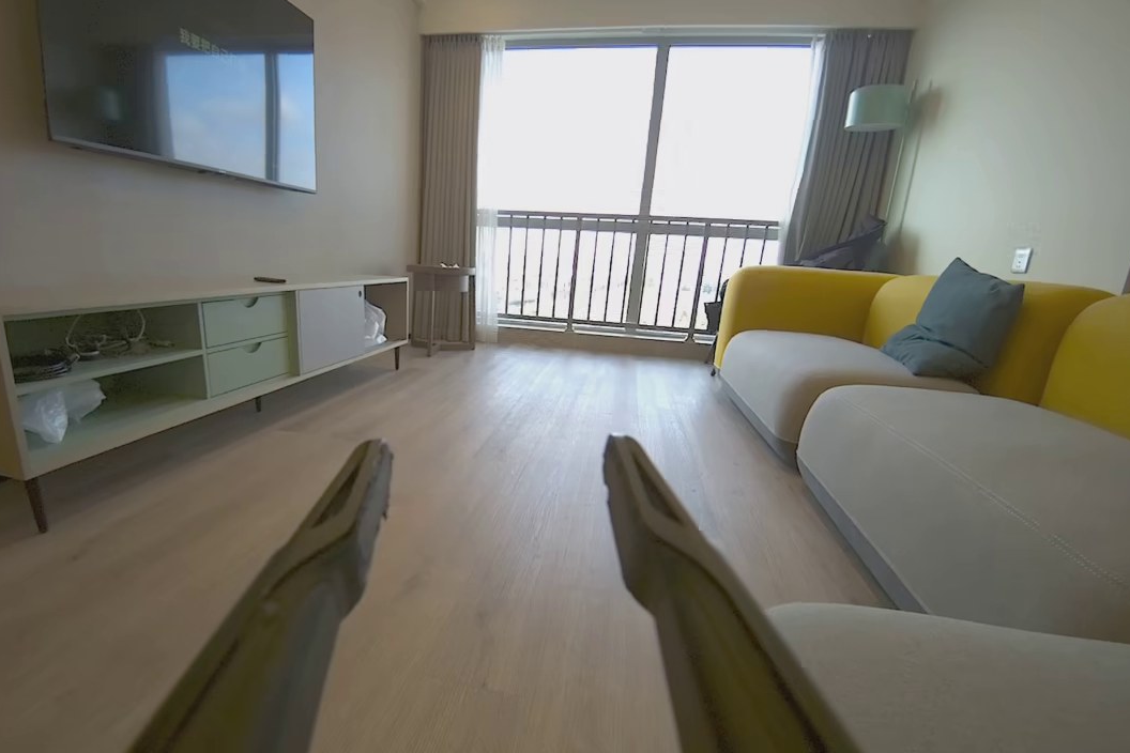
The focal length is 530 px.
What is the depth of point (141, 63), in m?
1.496
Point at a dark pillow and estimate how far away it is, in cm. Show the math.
Location: (947, 348)
Opposite edges: (922, 376), (999, 279)
Size in pixels = √((999 − 922)² + (376 − 279)²) = 124 px
True size ≈ 33.8 cm
Depth = focal length × true size / size in pixels = 530 × 33.8 / 124 = 144.5 cm
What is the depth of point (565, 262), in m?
3.772
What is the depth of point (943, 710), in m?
0.351
